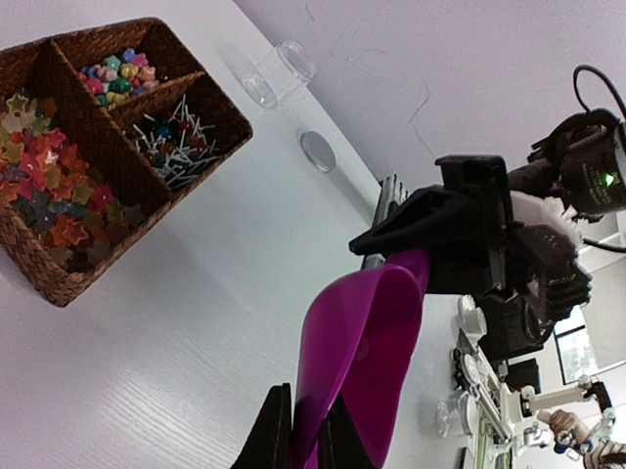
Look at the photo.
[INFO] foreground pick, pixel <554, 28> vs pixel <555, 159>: pixel <555, 159>
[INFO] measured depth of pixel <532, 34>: 20.4 inches
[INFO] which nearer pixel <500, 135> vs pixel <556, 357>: pixel <500, 135>
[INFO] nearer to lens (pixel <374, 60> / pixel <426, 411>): pixel <426, 411>
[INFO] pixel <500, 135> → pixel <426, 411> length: 25.0 inches
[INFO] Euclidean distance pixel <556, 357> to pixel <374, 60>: 212.8 inches
